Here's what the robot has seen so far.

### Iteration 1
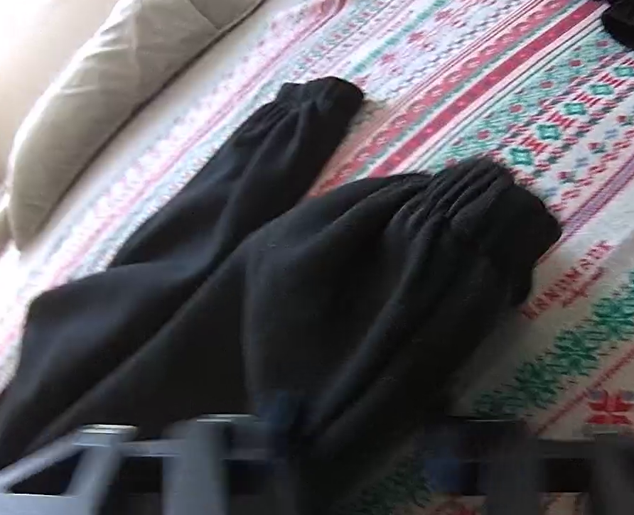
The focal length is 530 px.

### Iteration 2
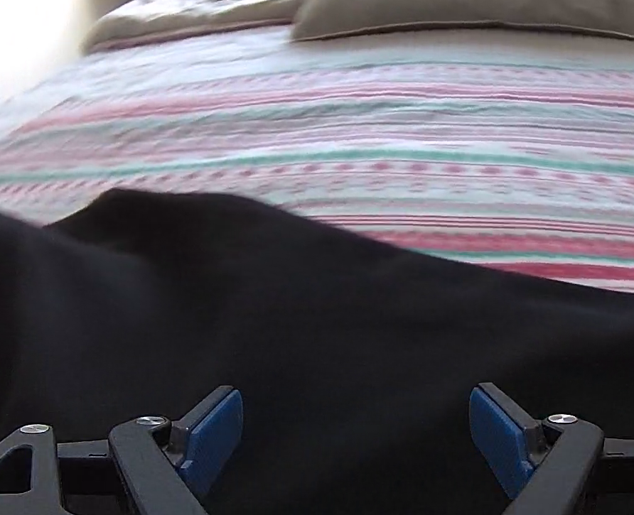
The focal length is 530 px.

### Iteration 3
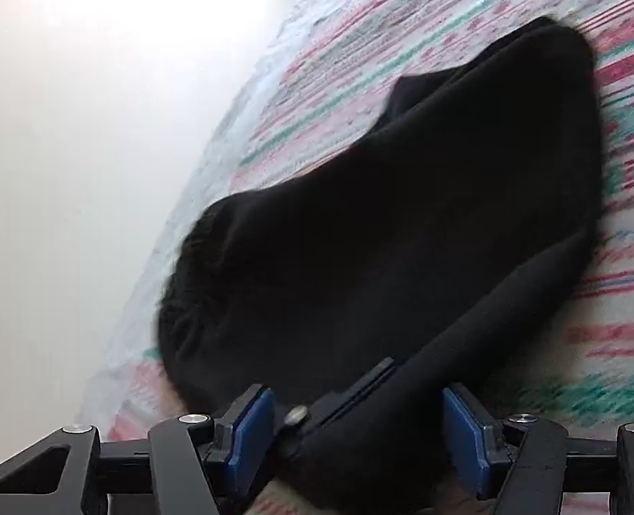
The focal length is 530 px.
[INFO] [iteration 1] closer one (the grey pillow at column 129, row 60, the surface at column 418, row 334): the surface at column 418, row 334
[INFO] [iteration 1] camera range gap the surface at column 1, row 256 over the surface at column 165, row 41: 26 cm
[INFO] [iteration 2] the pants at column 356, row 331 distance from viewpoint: 24 cm
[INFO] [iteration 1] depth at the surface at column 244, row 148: 40 cm
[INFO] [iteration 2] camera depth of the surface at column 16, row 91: 176 cm
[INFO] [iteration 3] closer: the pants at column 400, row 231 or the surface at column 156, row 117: the pants at column 400, row 231
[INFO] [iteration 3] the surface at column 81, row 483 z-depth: 7 cm
